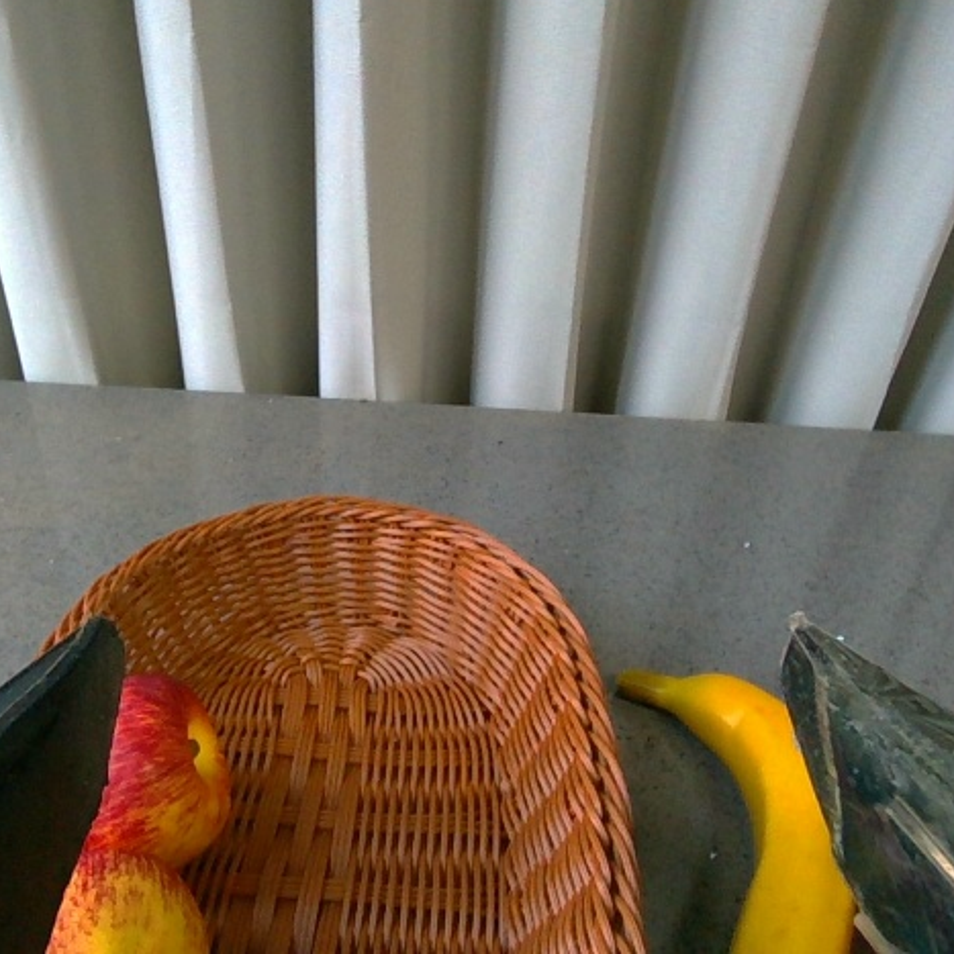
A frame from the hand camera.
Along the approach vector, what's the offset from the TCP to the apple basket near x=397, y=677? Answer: Looks like 22.2 centimeters.
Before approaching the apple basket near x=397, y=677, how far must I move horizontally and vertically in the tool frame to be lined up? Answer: It's 0.5 centimeters to the right and 21.7 centimeters down in the gripper's frame.
